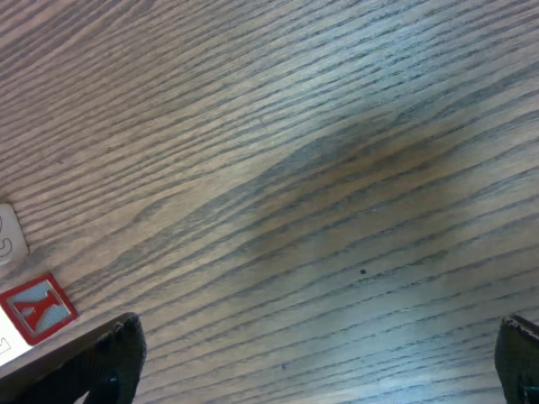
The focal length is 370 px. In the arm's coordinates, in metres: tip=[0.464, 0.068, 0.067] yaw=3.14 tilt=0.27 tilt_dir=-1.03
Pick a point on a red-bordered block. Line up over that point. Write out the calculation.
Red-bordered block: pixel (35, 303)
Spot straight below the gripper: (340, 245)
Offset right in the image ≈ -0.153 m
Offset up in the image ≈ -0.035 m
Image right, in the arm's axes = (cos(yaw), sin(yaw)) = (cos(3.14), sin(3.14)) = (-1.000, 0.002)
Image up, in the arm's axes = (-sin(yaw), cos(yaw)) = (-0.002, -1.000)
Move = offset right × image right + offset up × image up = -0.153 × (-1.000, 0.002) + (-0.035) × (-0.002, -1.000) = (0.153, 0.035) m
Target = tip + move = (0.464, 0.068) + (0.153, 0.035) = (0.617, 0.103) m
Length of the move = √(0.153² + 0.035²) = 0.157 m
Lined up before moving (within 0.02 m)? 0.157 ≥ 0.02, so no
